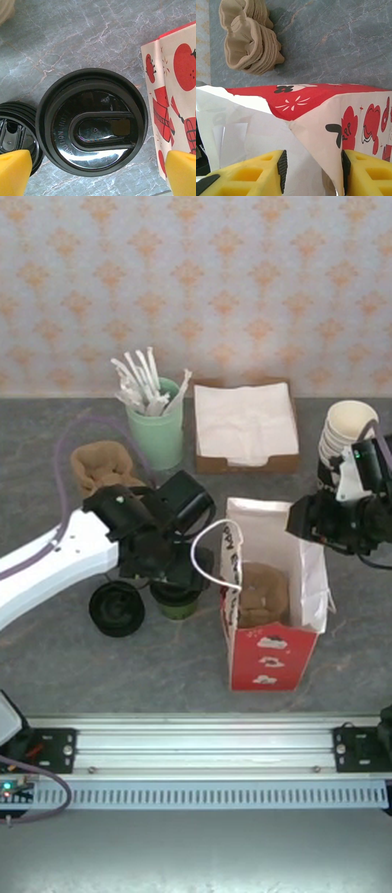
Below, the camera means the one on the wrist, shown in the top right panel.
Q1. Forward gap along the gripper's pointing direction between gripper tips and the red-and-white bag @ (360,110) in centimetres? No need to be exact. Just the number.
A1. 6

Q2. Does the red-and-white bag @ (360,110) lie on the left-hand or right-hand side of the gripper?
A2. right

